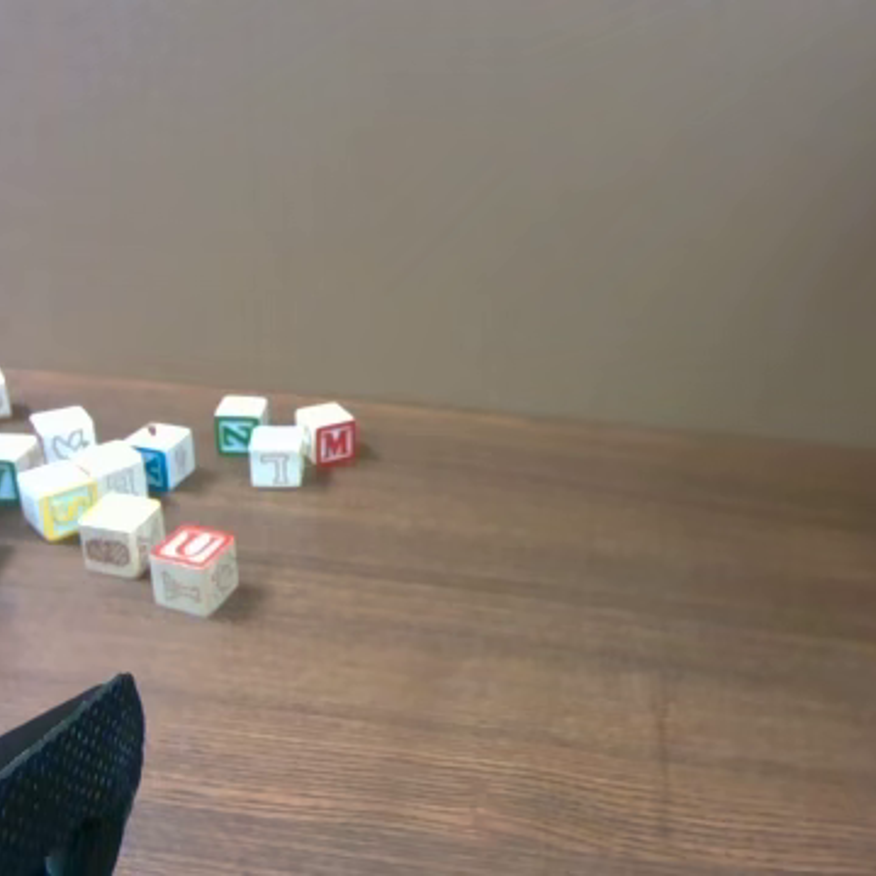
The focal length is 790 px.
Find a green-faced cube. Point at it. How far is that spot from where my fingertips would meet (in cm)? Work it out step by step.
Where the fingertips would meet: pixel (521, 725), depth ≈ 9.5 cm
Green-faced cube: pixel (3, 453), depth ≈ 45.2 cm
Ahead = object depth - fingertip depth = 45.2 - 9.5 = 35.7 cm
Right of the fingertips ≈ -29.9 cm
Down from the fingertips ≈ -2.5 cm
Total distance = √(ahead² + right² + down²) = √(35.7² + (-29.9)² + (-2.5)²) = 46.6 cm
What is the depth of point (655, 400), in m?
0.633
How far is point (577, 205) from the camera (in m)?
0.567
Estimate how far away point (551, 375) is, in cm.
62.7
